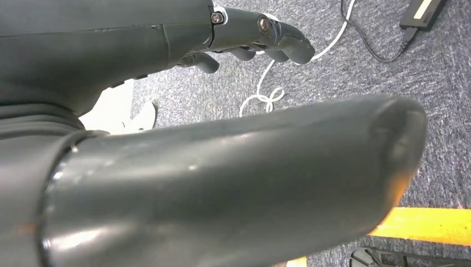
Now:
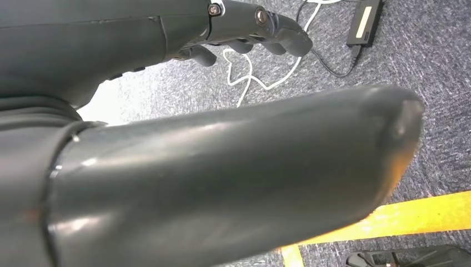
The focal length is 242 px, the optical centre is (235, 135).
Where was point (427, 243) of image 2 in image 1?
[445, 254]
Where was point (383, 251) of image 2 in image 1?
[393, 252]
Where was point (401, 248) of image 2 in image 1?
[413, 253]
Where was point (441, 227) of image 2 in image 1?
[464, 241]
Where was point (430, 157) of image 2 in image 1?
[469, 167]
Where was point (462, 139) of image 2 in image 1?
out of view
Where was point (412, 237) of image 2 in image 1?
[428, 245]
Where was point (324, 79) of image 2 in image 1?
[363, 62]
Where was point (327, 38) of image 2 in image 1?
[377, 14]
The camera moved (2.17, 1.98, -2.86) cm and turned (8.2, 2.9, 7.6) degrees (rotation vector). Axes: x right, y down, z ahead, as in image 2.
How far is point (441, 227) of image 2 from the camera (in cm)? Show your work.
Same point in image 1: (464, 241)
Lens distortion: small
Corrected for the turn = (464, 241) rotated by (-8.2, -2.9, -7.6) degrees = (470, 247)
Shift in x = 470 - 441 = 29 px
Pixels from centre = 470 - 235 = 235 px
Depth = (focal length * move right - pixels from centre * move ahead) / shift = (242 * 2.17 - 235 * (-2.86)) / 29 = (525.14 - (-672.1)) / 29 = 1197.24 / 29 = 41.3 cm
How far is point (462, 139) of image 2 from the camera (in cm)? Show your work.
Same point in image 1: out of view, so can't triangulate
Estimated depth: about 41.8 cm
